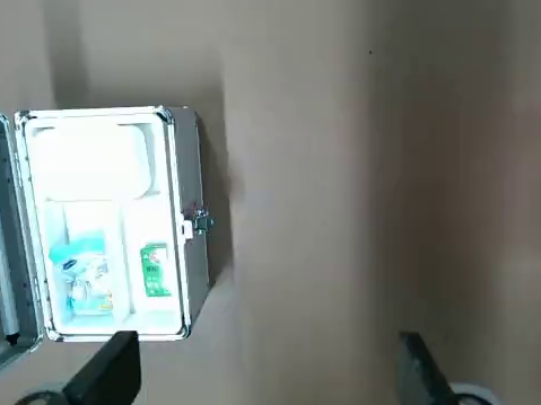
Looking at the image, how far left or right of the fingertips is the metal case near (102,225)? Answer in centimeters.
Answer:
21 cm to the left to line up with the metal case near (102,225).
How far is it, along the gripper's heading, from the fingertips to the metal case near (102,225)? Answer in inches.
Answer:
13 in along the approach axis.
